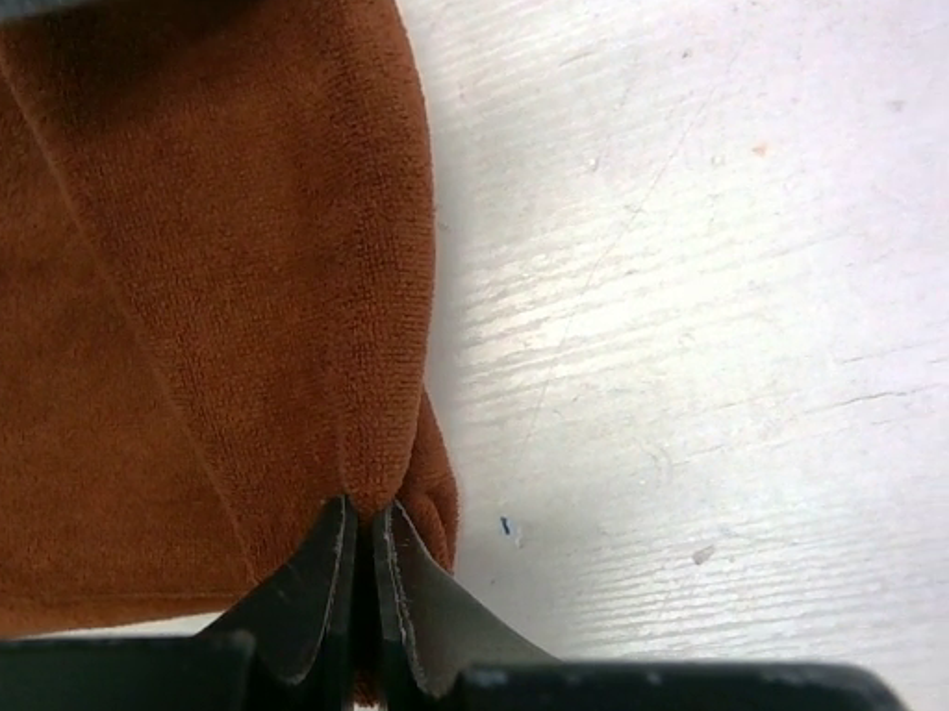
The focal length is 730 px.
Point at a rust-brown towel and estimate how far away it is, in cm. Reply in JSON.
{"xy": [101, 276], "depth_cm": 17.1}
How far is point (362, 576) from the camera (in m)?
0.124
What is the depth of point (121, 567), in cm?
17.9
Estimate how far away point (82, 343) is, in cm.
17.5
